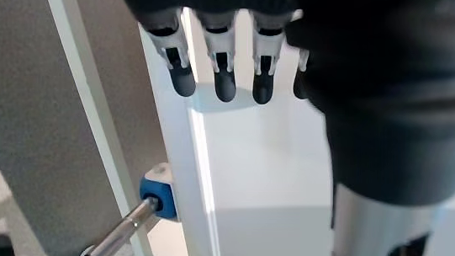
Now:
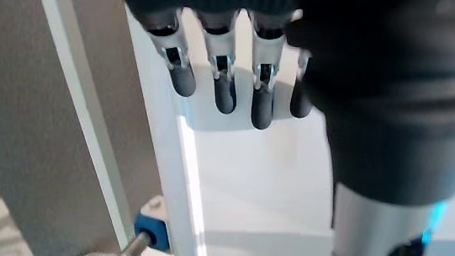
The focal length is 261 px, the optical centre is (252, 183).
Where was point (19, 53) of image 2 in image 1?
[20, 35]
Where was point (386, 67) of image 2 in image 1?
on the gripper
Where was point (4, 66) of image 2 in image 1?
[5, 47]
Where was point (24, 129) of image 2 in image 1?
[27, 112]
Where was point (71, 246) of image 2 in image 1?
[78, 235]
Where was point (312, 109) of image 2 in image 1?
hidden
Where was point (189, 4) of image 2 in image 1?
on the gripper
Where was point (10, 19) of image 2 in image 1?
[10, 1]
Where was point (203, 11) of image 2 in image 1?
on the gripper
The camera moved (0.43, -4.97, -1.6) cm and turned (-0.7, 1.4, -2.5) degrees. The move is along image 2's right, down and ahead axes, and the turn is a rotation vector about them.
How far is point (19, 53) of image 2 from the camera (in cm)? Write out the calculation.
In image 1: (20, 35)
Lens distortion: small
Corrected for the turn = (20, 35) rotated by (0.7, -1.4, 2.5) degrees = (14, 17)
Disparity in y = 17 - 53 = -36 px
Pixels from centre = 17 - 183 = -166 px
Depth = (focal length * move down - pixels from centre * move ahead) / disparity = (261 * (-4.97) - (-166) * (-1.6)) / (-36) = (-1297.17 - 265.6) / (-36) = -1562.77 / (-36) = 43.4 cm
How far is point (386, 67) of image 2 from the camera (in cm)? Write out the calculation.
In image 1: it moves with the camera, so can't triangulate
Depth ~ 4.7 cm
